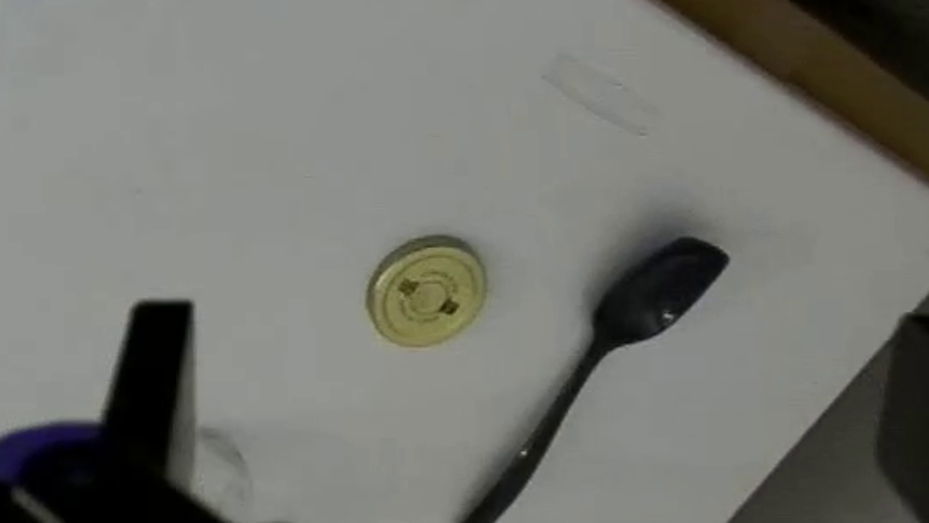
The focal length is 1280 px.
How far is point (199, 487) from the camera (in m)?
0.732
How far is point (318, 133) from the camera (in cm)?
64.2
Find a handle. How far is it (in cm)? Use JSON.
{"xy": [497, 499], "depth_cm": 79.5}
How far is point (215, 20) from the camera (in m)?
0.600
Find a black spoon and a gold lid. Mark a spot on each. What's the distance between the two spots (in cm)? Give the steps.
Black spoon: pixel (668, 281), depth ≈ 73.3 cm
Gold lid: pixel (427, 285), depth ≈ 69.8 cm
Gap across the image ≈ 14.1 cm
Depth gap = 73.3 − 69.8 = 3.5 cm
Total distance = √(gap across the image² + depth gap²) = √(14.1² + 3.5²) = 14.5 cm
